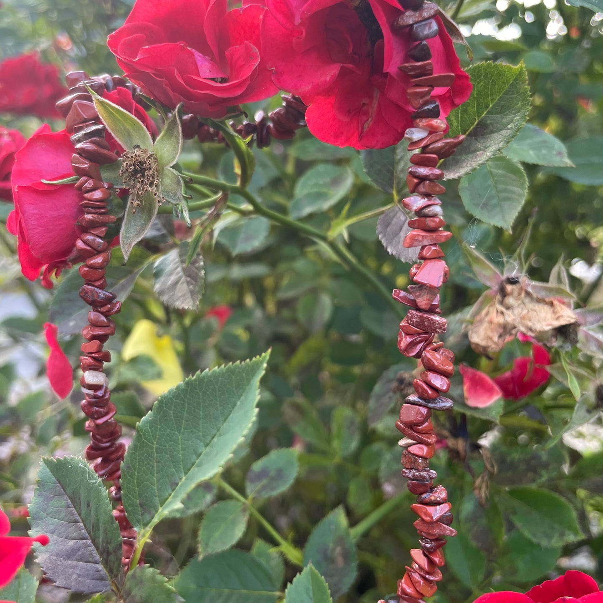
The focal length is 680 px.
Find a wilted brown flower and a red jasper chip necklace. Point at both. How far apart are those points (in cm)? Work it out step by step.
Wilted brown flower: at (517, 318), depth ≈ 18.0 cm
Red jasper chip necklace: at (96, 281), depth ≈ 16.4 cm
Difference across the image ≈ 10.7 cm
Depth difference = 18.0 - 16.4 = 1.6 cm
Total distance = √(difference across the image² + depth difference²) = √(10.7² + 1.6²) = 10.8 cm
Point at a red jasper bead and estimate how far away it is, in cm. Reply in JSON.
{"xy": [427, 223], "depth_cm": 14.8}
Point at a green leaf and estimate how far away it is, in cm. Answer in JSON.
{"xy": [196, 436], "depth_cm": 16.0}
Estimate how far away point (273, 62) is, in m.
0.159
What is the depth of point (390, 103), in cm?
16.1
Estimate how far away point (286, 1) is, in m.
0.149
